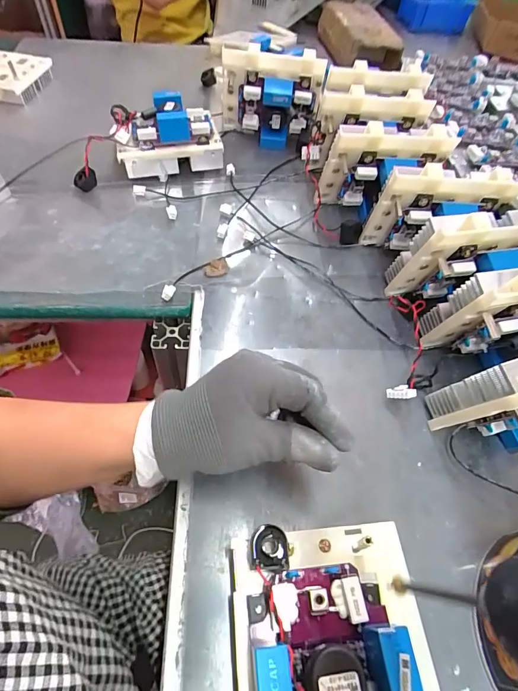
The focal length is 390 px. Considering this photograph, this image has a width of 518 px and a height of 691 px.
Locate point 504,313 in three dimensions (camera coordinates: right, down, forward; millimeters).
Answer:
(197, -25, 317)

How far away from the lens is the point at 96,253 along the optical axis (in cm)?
42.9

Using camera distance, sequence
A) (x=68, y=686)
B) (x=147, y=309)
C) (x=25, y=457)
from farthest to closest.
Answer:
(x=147, y=309)
(x=25, y=457)
(x=68, y=686)

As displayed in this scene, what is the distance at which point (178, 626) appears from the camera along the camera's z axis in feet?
0.83

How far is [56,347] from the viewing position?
2.595ft

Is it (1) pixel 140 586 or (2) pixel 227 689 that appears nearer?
(2) pixel 227 689

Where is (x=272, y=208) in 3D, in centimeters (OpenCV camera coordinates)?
(1.7, -17.1, 49.2)

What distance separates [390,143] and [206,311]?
25.4 cm

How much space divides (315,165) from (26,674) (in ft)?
1.81

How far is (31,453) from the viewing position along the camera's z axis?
27.4cm

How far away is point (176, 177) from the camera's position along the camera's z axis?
509 millimetres

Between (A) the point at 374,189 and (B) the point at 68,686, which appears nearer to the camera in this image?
(B) the point at 68,686

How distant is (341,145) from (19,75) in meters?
0.52

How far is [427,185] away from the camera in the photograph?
0.37 metres

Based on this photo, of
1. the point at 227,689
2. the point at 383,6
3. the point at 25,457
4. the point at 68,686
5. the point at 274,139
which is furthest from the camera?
the point at 383,6

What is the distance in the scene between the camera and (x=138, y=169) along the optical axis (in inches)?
19.41

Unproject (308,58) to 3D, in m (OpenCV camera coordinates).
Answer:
(0.059, -0.344, 0.474)

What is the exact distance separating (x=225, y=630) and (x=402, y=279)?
0.33 metres

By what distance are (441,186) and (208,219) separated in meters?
0.25

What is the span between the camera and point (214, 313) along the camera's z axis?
0.39 meters

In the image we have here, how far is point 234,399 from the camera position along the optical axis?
243 millimetres

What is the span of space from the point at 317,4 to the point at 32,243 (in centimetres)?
75.5

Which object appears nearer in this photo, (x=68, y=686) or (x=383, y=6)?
(x=68, y=686)
